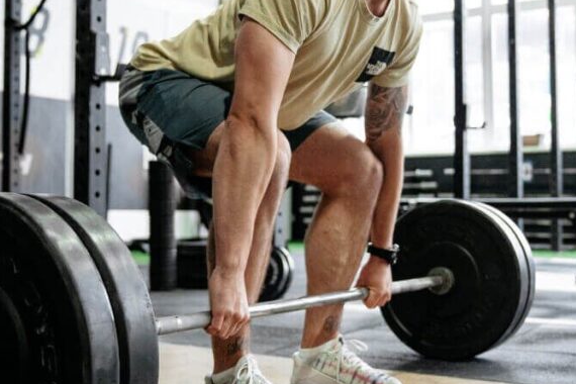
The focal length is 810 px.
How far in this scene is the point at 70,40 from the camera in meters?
6.69

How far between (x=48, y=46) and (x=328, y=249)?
527cm

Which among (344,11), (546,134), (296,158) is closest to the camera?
(344,11)

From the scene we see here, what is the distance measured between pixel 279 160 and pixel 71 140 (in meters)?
5.48

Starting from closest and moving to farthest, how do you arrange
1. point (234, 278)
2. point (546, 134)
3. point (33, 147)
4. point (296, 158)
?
1. point (234, 278)
2. point (296, 158)
3. point (33, 147)
4. point (546, 134)

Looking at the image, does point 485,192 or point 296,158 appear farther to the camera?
point 485,192

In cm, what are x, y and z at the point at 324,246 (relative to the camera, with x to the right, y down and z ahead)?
(8, 12, 180)

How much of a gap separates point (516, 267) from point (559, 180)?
368cm

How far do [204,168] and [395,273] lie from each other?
797 millimetres

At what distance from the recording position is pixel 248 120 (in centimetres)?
133

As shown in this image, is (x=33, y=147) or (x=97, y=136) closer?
(x=97, y=136)

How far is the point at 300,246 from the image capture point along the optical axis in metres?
8.24

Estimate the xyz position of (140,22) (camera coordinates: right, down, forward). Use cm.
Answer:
(-132, -152, 728)

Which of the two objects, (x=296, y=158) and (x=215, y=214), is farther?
(x=296, y=158)

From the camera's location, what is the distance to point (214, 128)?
151cm

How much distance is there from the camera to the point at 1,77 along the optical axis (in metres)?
6.29

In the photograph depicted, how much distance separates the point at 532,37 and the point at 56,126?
4750 millimetres

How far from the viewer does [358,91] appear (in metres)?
2.22

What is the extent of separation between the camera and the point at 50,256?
0.98 m

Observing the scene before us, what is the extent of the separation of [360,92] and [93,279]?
1.41 meters

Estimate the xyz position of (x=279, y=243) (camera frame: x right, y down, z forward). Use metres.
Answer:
(-0.04, 0.22, 3.44)

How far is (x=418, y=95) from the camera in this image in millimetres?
8675

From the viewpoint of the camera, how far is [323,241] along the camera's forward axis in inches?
70.9
